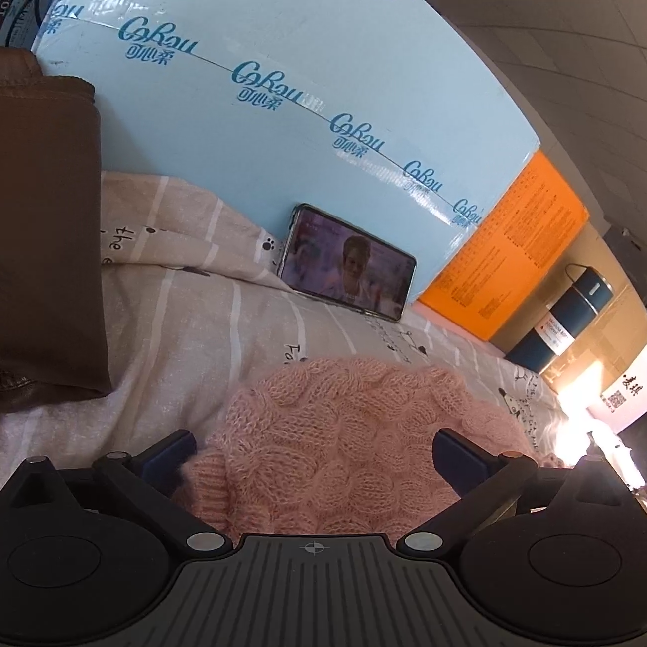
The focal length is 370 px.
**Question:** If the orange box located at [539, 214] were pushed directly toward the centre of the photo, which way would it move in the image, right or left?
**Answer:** left

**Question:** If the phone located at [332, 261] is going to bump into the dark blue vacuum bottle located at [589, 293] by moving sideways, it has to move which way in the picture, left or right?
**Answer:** right

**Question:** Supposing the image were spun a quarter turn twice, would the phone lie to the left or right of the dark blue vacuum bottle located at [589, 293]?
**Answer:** right

